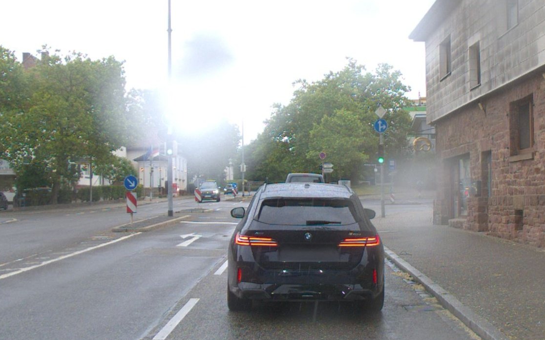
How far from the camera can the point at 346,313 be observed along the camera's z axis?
864 centimetres

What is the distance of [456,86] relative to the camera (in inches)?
883

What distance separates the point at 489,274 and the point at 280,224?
5011mm

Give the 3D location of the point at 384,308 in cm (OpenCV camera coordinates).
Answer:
(121, 143, 849)

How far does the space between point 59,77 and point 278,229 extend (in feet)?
172

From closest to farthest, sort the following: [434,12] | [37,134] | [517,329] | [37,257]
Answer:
[517,329] < [37,257] < [434,12] < [37,134]

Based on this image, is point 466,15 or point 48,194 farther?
point 48,194

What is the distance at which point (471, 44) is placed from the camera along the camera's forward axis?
2059cm

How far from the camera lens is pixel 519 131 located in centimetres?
1814

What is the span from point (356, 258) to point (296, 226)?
2.42 ft

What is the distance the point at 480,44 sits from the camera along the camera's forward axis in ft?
66.9

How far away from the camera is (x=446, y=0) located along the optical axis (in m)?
22.1

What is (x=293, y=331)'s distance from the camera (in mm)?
8471

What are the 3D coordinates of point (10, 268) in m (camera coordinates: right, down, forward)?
(-4.53, 1.63, 13.97)

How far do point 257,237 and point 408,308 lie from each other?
1955mm

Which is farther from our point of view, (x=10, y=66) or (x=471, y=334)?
(x=10, y=66)

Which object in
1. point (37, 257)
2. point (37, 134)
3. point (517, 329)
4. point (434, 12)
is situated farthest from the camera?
point (37, 134)

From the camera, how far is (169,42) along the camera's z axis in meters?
31.7

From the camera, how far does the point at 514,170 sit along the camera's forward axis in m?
17.9

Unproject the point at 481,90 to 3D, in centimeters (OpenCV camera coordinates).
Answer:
(532, -194, 1983)

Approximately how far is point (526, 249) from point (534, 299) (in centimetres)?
618

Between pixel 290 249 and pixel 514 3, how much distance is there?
1197 cm
